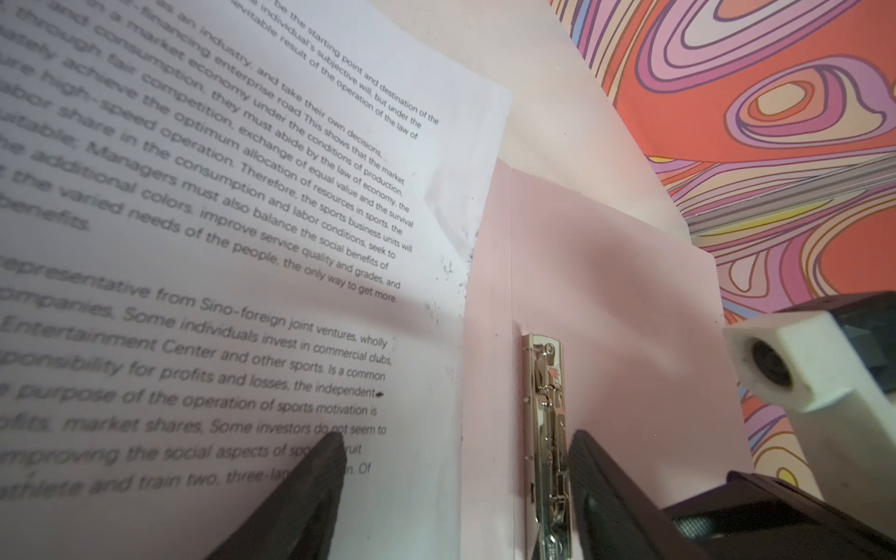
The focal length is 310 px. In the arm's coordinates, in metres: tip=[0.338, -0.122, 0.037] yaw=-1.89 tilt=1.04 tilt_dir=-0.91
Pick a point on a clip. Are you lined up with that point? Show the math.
Clip: pixel (545, 421)
Where the gripper would land if it went straight down: (393, 445)
Gap right in the picture ~ 0.092 m
Gap up in the picture ~ 0.003 m
Picture right, in the arm's axes = (cos(yaw), sin(yaw)) = (cos(-1.89), sin(-1.89)) = (-0.314, -0.949)
Picture up, in the arm's axes = (-sin(yaw), cos(yaw)) = (0.949, -0.314)
Move = gap right * picture right + gap up * picture up = 0.092 * (-0.314, -0.949) + 0.003 * (0.949, -0.314) = (-0.026, -0.088) m
Target = tip + move = (0.338, -0.122) + (-0.026, -0.088) = (0.312, -0.210) m
Length of the move = sqrt((-0.026)**2 + (-0.088)**2) = 0.092 m
Lined up (within 0.02 m)? 0.092 >= 0.02, so no
